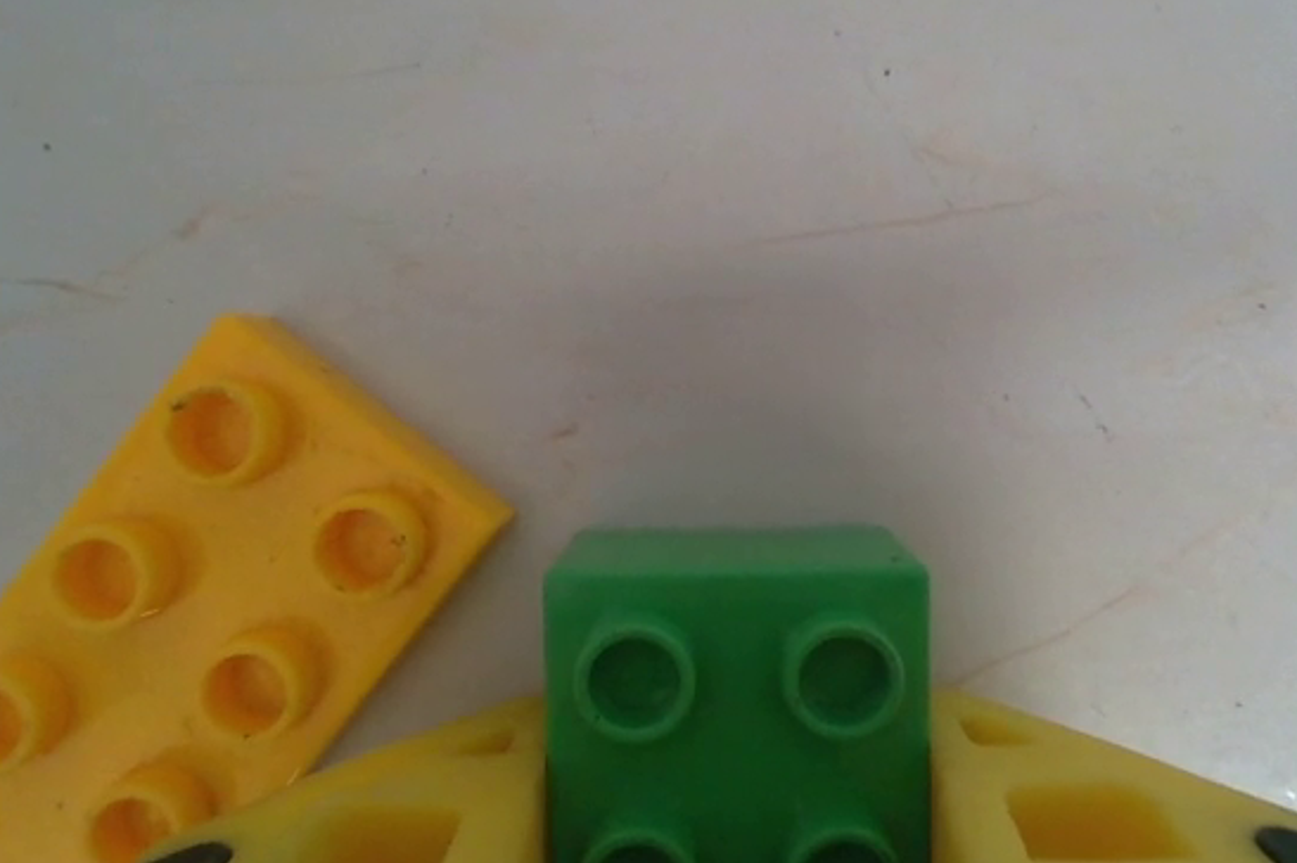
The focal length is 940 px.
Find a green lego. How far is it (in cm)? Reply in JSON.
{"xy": [736, 736], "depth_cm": 7.5}
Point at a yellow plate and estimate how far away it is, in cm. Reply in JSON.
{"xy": [181, 610], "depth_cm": 8.3}
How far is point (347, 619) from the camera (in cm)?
8.4
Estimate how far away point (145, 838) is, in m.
0.08
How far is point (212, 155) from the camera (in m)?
0.09
